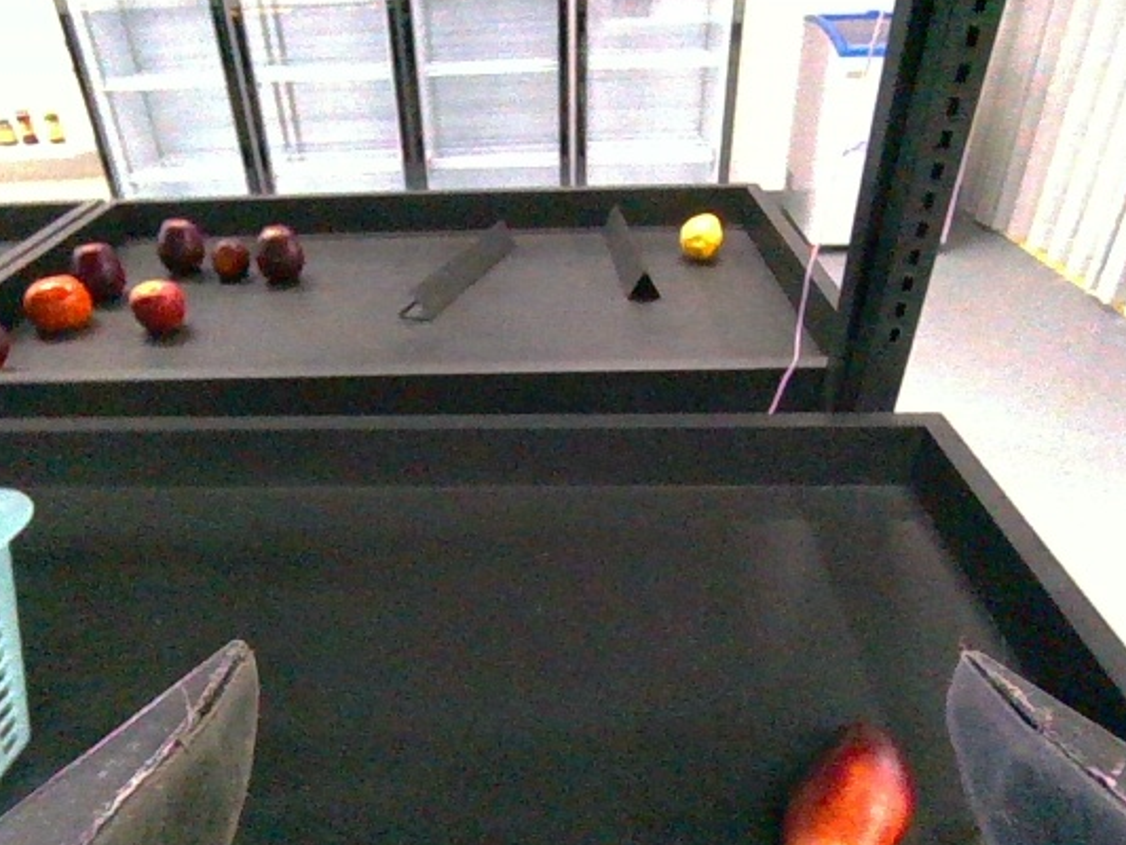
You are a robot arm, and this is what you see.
Q: Is the apple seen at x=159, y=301 too wide to fit in a gripper that opens to 0.04m? Return a boolean.
A: True
Q: Imagine someone sliding the orange-red fruit seen at x=850, y=816 over to the apple. Right or left, in the image?
A: left
Q: Down or up in the picture: which way must the orange-red fruit seen at x=850, y=816 go to end up at the apple?
A: up
Q: Answer farther or closer: relative to the camera, which way must the orange-red fruit seen at x=850, y=816 move to reach the apple?
A: farther
